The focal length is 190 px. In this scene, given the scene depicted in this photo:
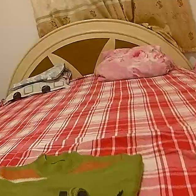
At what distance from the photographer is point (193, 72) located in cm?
139.3

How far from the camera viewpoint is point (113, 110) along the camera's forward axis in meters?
0.788

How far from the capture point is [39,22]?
179.1 cm

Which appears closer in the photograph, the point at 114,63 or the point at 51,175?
the point at 51,175

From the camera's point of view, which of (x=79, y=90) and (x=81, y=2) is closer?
(x=79, y=90)

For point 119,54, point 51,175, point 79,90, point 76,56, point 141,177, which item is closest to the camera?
point 141,177

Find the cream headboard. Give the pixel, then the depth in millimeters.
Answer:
(90, 27), 1735 millimeters

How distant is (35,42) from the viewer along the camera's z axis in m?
1.883

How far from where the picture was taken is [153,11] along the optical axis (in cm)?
166.4

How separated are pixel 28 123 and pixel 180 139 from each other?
2.271 ft

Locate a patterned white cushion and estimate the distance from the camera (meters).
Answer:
(37,86), 1.605 meters

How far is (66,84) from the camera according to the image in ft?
5.264

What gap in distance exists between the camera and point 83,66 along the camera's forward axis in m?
1.843

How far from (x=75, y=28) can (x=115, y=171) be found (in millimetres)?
1625

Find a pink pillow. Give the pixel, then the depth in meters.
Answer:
(133,63), 1.374 meters

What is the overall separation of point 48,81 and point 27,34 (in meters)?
0.680

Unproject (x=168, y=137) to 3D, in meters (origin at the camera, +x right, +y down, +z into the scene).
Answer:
(0.193, 0.097, 0.484)

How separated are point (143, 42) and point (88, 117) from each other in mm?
1200

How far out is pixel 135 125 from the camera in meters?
0.623

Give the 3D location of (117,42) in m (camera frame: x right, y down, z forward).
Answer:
(0.190, -0.528, 1.735)
